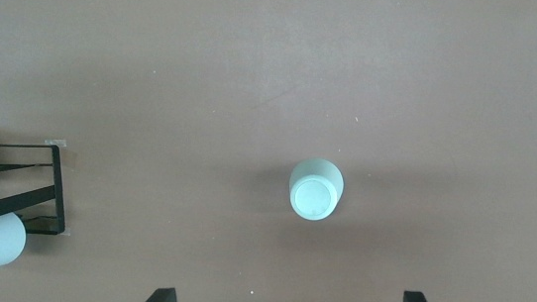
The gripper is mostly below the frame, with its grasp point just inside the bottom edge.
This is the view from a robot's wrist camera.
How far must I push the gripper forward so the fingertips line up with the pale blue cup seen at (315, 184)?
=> 29.8 centimetres
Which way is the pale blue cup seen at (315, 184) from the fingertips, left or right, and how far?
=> 0.9 centimetres to the right
